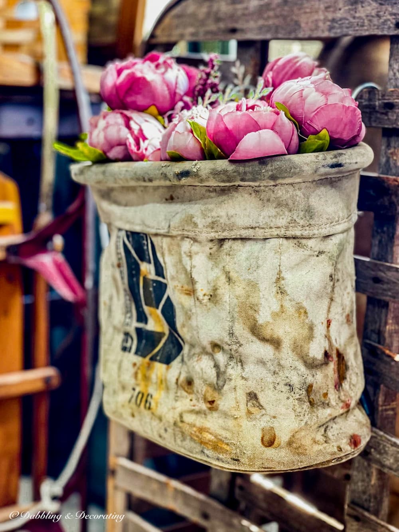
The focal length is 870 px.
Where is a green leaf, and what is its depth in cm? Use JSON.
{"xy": [79, 151], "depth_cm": 100.3}
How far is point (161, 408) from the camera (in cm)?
95.4
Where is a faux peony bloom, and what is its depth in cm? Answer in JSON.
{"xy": [322, 109], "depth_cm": 84.3}
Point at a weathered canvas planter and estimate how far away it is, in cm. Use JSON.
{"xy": [234, 306], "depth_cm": 88.4}
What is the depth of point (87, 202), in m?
1.452
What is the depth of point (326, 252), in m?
0.879
